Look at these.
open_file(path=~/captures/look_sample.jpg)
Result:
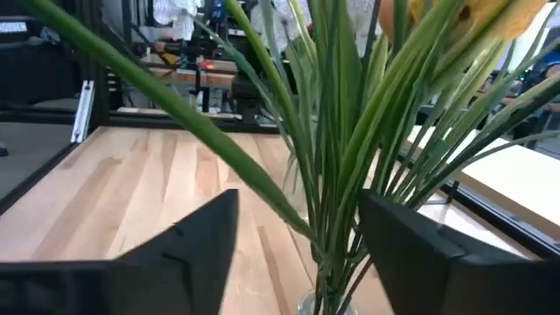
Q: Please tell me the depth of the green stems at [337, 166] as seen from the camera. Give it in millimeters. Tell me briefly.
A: About 121 mm.
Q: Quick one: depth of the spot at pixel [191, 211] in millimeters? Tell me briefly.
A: Roughly 416 mm from the viewpoint.
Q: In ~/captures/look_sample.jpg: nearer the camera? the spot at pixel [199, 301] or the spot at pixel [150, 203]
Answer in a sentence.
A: The spot at pixel [199, 301] is nearer the lens.
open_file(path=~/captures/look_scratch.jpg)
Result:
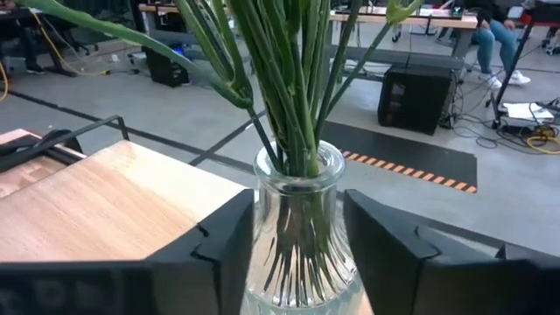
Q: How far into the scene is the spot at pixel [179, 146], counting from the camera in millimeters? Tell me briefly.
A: 2213 mm.
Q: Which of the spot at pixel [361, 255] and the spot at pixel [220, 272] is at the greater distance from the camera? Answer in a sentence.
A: The spot at pixel [361, 255] is the farther one.
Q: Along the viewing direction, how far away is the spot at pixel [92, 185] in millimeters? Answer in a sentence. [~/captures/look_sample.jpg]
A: Its depth is about 444 mm.
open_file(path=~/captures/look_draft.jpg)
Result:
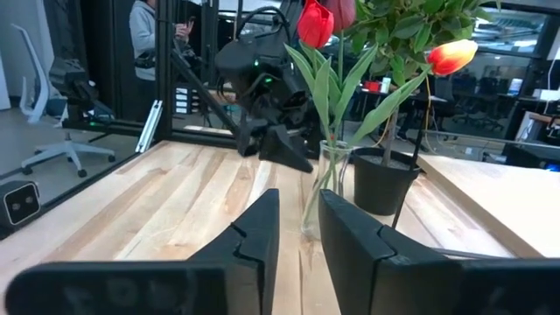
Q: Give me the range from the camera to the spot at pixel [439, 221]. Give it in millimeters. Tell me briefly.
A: Depth: 519 mm.
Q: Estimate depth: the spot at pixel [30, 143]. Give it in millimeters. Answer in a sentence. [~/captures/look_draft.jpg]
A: I'd estimate 2630 mm.
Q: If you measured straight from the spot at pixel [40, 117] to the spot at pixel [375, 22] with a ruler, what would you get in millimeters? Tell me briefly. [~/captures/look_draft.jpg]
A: Looks like 2439 mm.
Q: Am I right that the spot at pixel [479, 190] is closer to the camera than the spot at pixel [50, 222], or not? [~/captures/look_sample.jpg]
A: yep
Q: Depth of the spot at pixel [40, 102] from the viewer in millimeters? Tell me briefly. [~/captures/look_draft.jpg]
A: About 1997 mm.
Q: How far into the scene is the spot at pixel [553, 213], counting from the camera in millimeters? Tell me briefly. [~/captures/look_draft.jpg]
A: Somewhere near 247 mm.
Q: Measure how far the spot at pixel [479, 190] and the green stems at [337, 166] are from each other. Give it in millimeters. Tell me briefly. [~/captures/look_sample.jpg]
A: About 226 mm apart.
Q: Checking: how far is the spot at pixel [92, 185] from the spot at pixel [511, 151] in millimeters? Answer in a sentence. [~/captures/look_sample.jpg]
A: I'd say 617 mm.
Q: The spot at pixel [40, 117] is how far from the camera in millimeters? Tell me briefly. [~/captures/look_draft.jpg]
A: About 2013 mm from the camera.
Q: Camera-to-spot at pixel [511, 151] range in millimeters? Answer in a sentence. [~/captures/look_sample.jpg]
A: It's about 386 mm away.
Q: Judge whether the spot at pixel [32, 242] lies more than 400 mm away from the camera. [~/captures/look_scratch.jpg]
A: nope
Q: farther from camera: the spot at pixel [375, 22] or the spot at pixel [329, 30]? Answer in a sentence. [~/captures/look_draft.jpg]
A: The farther one is the spot at pixel [375, 22].
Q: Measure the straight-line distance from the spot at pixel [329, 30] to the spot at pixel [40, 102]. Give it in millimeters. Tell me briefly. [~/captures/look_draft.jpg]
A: Best guess: 2455 mm.
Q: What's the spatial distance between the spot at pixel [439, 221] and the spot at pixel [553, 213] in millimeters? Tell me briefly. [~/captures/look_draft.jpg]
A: ~286 mm
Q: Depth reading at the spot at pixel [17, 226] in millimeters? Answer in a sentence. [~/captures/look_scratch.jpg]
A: The camera is 237 mm from the spot at pixel [17, 226].
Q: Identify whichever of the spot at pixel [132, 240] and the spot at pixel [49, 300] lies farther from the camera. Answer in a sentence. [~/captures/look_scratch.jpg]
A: The spot at pixel [132, 240] is deeper.
